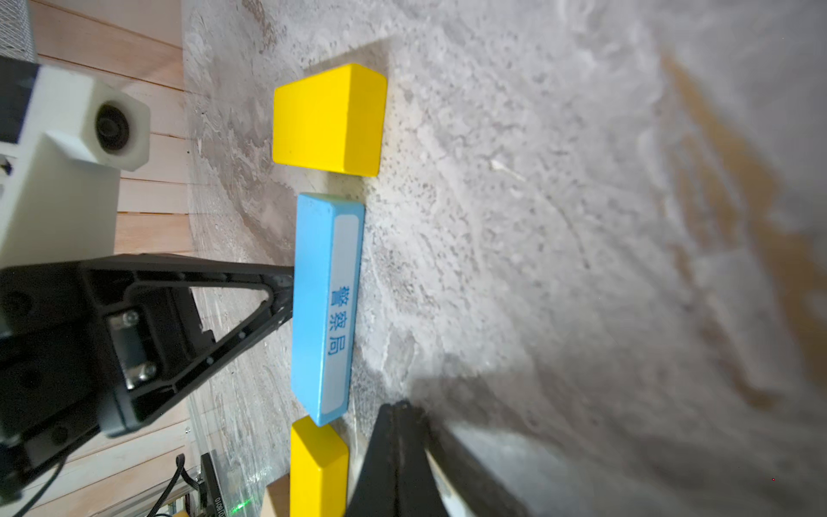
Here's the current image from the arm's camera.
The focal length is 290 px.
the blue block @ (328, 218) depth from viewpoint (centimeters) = 9.8
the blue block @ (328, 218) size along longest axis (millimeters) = 85
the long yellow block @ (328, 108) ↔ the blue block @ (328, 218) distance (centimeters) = 3.3
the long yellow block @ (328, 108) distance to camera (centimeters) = 9.3
